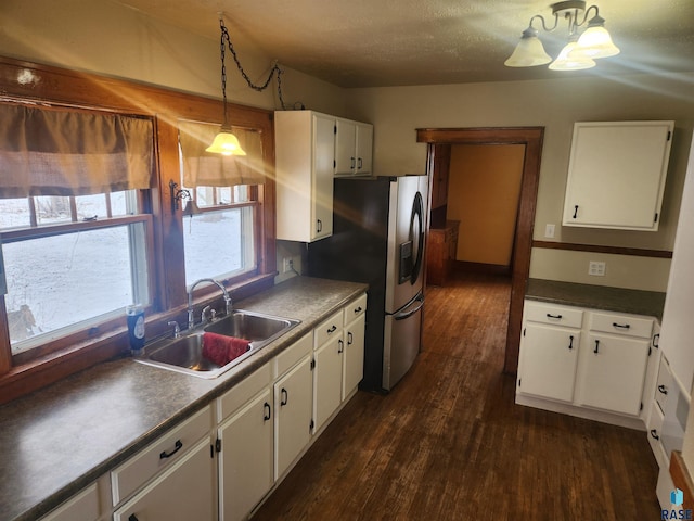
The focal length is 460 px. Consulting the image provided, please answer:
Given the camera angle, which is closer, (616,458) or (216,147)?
(216,147)

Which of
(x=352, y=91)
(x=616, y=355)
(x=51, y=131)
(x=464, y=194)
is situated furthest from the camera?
(x=464, y=194)

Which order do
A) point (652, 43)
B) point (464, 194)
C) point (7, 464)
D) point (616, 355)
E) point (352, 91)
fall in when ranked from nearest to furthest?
point (7, 464), point (652, 43), point (616, 355), point (352, 91), point (464, 194)

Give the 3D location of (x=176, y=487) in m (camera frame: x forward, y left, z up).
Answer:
(1.67, 0.62, -0.83)

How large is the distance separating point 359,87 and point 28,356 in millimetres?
3184

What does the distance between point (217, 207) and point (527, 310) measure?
2.20 metres

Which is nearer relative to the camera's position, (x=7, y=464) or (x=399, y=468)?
(x=7, y=464)

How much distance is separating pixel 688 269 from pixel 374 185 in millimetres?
1906

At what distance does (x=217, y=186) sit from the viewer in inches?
100.0

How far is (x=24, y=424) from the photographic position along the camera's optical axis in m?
1.53

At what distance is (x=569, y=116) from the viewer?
3.36m

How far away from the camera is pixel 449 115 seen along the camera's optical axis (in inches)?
147

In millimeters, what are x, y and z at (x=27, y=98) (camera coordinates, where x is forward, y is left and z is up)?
(1636, 1147, 582)

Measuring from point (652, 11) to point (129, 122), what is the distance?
90.0 inches

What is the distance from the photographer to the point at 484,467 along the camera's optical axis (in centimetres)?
270

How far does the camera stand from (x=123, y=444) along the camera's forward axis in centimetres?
143

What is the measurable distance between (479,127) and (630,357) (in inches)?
78.3

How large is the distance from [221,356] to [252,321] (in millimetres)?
370

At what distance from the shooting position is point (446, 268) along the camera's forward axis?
21.7 ft

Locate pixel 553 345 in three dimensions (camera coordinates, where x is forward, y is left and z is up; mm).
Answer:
(3174, -1439, -593)

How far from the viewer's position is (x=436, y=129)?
379 cm

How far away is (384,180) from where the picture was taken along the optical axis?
10.5ft

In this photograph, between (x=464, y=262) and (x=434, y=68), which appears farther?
(x=464, y=262)
